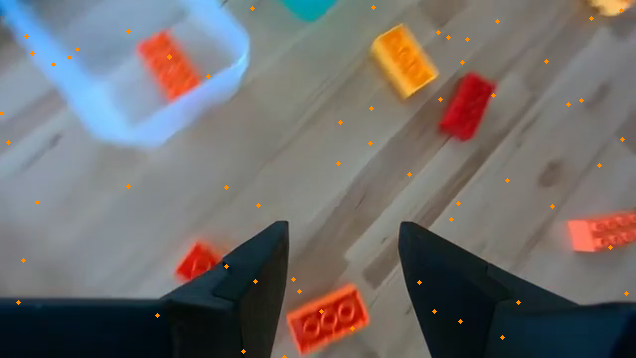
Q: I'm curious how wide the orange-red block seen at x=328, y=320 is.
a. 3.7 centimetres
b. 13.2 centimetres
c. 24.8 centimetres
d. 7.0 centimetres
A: a. 3.7 centimetres
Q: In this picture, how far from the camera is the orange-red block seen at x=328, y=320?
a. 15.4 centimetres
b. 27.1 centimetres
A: b. 27.1 centimetres
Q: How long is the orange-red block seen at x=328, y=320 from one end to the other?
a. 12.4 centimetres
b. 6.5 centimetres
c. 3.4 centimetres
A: b. 6.5 centimetres
